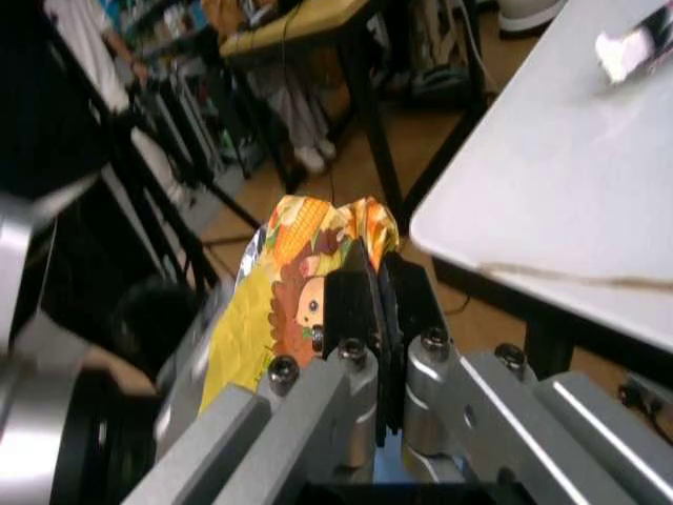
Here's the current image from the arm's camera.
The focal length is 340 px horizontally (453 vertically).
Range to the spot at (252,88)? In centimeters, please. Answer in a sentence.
From the viewpoint of this photo, the spot at (252,88) is 194.6cm away.
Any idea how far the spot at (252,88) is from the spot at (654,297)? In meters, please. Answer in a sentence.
The Euclidean distance from the spot at (252,88) to the spot at (654,297) measures 2.003m.
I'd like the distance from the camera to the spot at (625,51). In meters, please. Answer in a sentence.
From the viewpoint of this photo, the spot at (625,51) is 0.285m away.
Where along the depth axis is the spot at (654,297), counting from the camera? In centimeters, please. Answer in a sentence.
The camera sees the spot at (654,297) at a depth of 18.9cm.
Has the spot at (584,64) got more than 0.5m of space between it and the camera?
no
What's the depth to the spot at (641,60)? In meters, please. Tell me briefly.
The depth of the spot at (641,60) is 0.286m.
